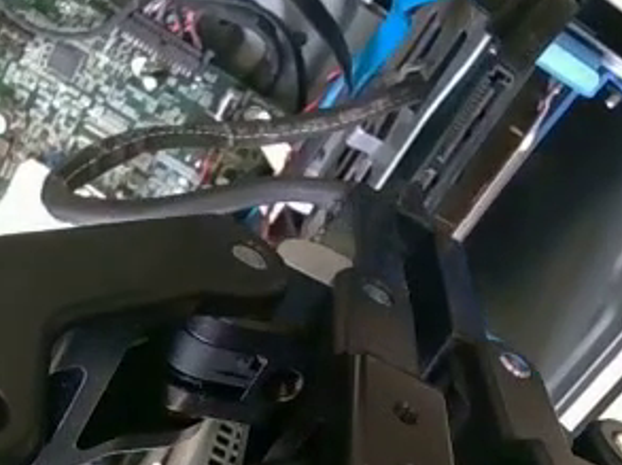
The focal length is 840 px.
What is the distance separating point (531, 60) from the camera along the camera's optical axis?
0.137 metres

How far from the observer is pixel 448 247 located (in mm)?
154

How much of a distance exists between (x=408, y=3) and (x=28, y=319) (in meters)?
0.142

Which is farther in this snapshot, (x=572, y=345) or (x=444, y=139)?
(x=572, y=345)

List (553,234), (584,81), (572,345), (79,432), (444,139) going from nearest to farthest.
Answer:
(79,432) < (584,81) < (444,139) < (572,345) < (553,234)

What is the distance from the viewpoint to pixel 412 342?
0.378ft

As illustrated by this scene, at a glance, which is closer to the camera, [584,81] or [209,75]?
[584,81]

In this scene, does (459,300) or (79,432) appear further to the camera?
(459,300)

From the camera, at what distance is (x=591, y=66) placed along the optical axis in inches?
6.94

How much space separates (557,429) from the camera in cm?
11.0

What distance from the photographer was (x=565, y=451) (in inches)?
4.05

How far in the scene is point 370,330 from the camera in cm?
11.2

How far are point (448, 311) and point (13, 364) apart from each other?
7.3 centimetres

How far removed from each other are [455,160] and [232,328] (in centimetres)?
10.7

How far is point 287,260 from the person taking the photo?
4.84 inches

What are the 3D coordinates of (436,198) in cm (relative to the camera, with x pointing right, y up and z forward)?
(3.0, 0.8, 20.3)

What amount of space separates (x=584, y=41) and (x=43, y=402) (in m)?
0.145

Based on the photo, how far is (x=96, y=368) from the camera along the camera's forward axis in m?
0.095

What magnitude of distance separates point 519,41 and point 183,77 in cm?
21.4

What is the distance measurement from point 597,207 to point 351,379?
0.183 metres

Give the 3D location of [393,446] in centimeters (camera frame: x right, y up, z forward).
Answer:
(0.9, -2.2, 8.5)

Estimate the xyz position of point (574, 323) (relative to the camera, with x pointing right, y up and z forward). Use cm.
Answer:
(7.3, -2.5, 22.7)

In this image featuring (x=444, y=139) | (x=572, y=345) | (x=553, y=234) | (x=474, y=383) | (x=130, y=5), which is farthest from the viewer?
(x=130, y=5)
